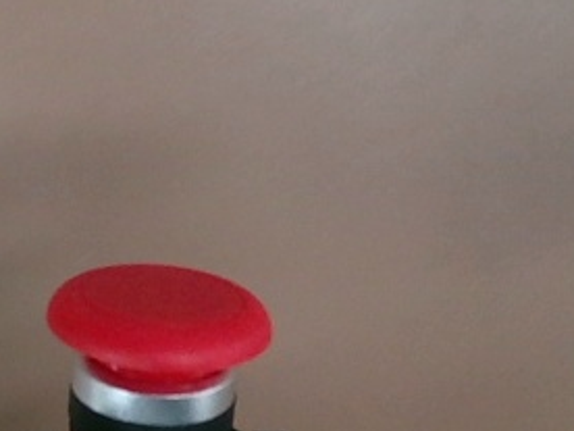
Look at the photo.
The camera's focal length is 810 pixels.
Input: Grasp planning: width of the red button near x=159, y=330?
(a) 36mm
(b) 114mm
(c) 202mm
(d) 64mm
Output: (a)
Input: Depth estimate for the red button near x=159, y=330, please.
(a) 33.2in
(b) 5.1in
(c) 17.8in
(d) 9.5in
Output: (b)
